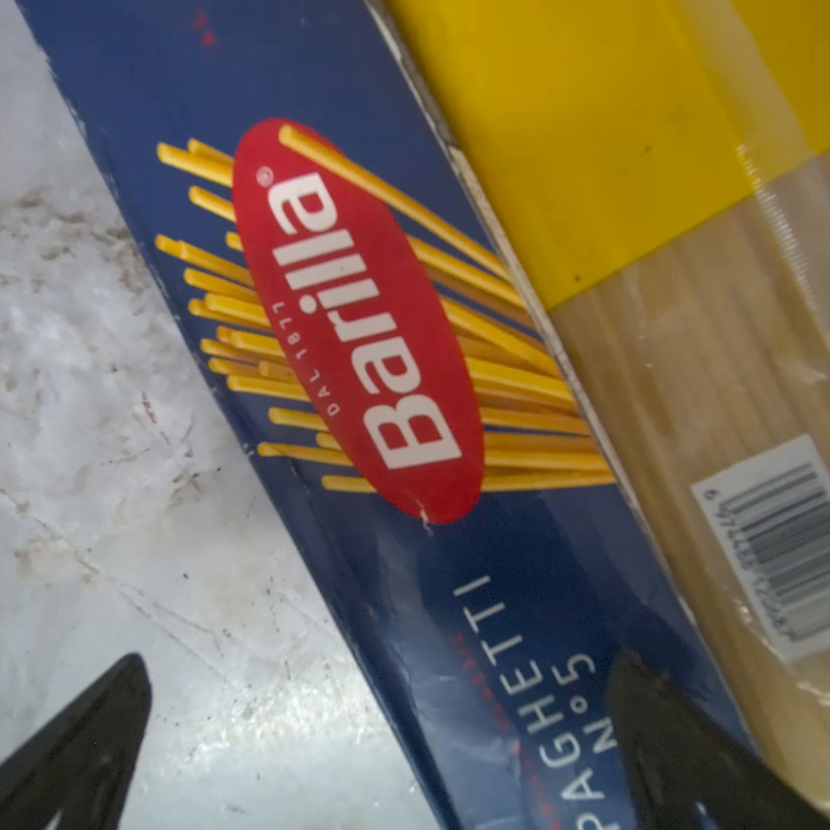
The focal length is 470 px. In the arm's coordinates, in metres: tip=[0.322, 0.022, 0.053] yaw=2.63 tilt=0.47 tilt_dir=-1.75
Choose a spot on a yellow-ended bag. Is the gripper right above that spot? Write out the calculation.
Yellow-ended bag: pixel (732, 374)
Going straight down, the gripper lands at: (377, 665)
Offset right in the image ≈ 0.072 m
Offset up in the image ≈ 0.058 m
Image right, in the arm's axes = (cos(yaw), sin(yaw)) = (cos(2.63), sin(2.63)) = (-0.872, 0.490)
Image up, in the arm's axes = (-sin(yaw), cos(yaw)) = (-0.490, -0.872)
Move = offset right · image right + offset up · image up = 0.072 · (-0.872, 0.490) + 0.058 · (-0.490, -0.872) = (-0.091, -0.015) m
Target = tip + move = (0.322, 0.022) + (-0.091, -0.015) = (0.231, 0.007) m
Distance to move = √((-0.091)² + (-0.015)²) = 0.092 m
Lined up (within 0.02 m)? 0.092 ≥ 0.02, so no
